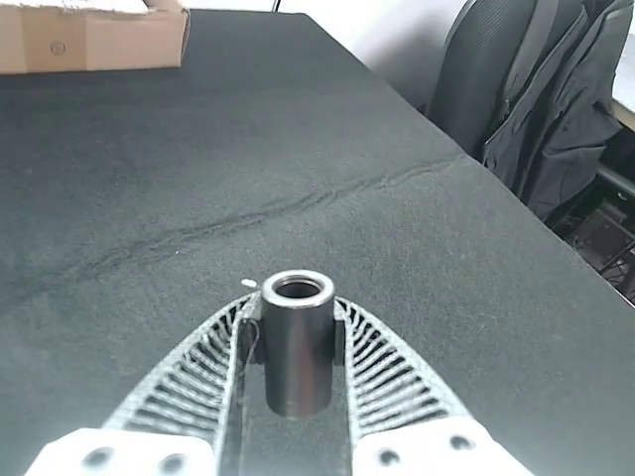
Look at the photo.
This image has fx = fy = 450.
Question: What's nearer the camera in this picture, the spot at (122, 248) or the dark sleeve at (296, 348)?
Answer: the dark sleeve at (296, 348)

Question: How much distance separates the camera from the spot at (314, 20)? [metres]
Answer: 0.682 metres

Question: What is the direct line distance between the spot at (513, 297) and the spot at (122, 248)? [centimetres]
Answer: 29.0 centimetres

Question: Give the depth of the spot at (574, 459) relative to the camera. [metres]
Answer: 0.272 metres

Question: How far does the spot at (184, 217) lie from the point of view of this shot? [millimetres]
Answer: 313 millimetres

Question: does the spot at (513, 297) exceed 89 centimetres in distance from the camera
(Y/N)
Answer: N

